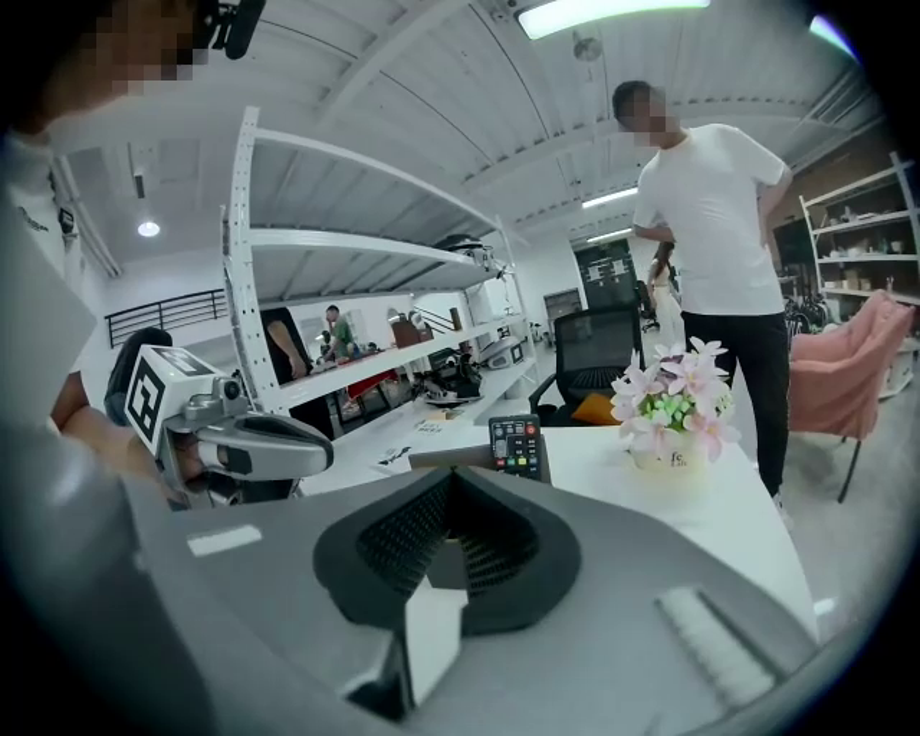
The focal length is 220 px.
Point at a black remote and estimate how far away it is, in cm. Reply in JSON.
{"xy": [512, 436], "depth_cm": 20.1}
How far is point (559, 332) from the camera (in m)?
1.232
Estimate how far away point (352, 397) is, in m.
2.063
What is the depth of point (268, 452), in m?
0.118
